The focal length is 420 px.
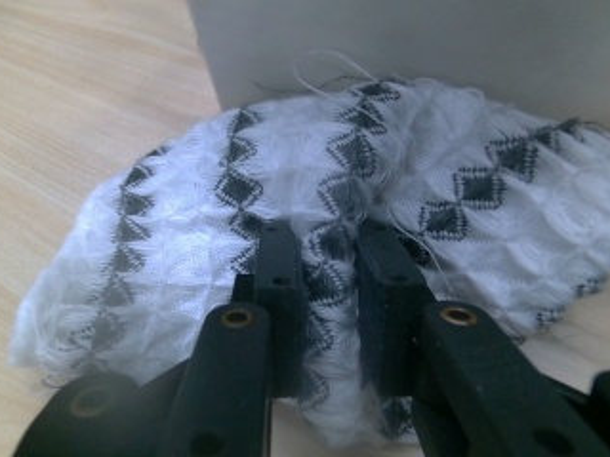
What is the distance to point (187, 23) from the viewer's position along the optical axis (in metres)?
0.193

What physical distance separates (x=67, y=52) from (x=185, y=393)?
7.79 inches

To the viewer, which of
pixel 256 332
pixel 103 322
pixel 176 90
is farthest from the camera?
pixel 176 90

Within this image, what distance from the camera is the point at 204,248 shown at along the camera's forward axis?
9.9cm

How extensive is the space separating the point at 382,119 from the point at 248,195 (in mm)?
39

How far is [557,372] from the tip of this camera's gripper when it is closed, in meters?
0.071

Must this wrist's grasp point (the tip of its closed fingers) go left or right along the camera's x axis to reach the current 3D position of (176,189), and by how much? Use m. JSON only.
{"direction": "left", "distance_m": 0.039}

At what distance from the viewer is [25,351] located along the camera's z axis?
0.308 ft

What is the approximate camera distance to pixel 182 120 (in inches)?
6.50

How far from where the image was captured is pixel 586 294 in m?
0.096

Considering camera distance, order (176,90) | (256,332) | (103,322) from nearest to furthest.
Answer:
(256,332), (103,322), (176,90)

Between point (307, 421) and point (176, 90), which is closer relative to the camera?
point (307, 421)

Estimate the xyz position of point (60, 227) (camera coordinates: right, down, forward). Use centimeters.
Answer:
(-8.9, 0.0, 14.5)

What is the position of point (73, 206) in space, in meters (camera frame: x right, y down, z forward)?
(-0.086, -0.008, 0.149)

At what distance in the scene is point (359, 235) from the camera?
96 millimetres

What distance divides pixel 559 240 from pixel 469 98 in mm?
44

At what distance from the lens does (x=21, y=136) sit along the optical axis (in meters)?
0.167

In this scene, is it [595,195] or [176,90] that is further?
[176,90]

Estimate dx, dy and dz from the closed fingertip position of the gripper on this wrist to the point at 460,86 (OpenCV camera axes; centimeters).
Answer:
(4.0, -4.8, 0.4)

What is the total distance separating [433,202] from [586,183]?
1.43 inches

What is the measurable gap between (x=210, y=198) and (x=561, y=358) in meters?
0.105

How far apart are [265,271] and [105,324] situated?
0.142ft

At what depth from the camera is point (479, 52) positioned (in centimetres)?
12.3

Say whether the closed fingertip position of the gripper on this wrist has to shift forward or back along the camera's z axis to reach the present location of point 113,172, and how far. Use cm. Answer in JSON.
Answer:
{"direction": "forward", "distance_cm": 4.2}

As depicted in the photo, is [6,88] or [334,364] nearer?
[334,364]

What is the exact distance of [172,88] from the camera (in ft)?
0.571

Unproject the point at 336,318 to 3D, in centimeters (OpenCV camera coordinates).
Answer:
(0.6, 1.9, 8.6)
